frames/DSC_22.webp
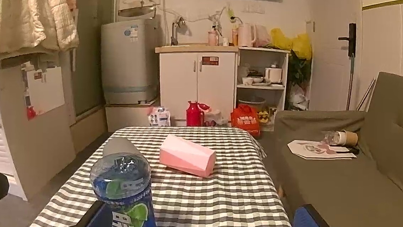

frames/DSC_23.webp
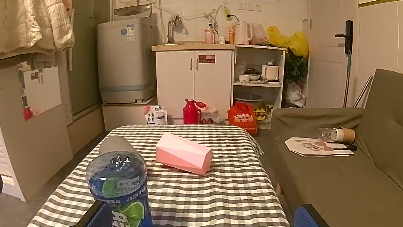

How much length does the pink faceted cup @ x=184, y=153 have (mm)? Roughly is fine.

107

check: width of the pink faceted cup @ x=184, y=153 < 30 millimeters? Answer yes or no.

No.

